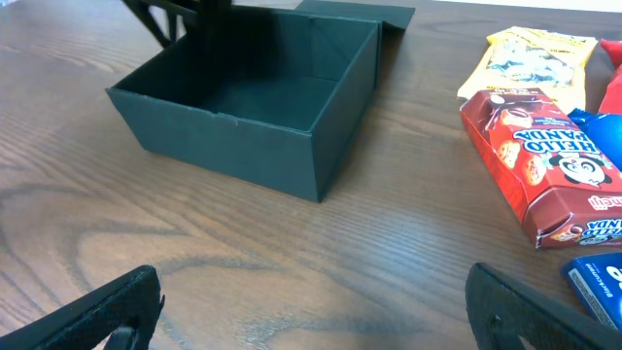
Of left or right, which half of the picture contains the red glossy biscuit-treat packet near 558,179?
Right.
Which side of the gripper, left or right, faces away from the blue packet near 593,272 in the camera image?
Left.
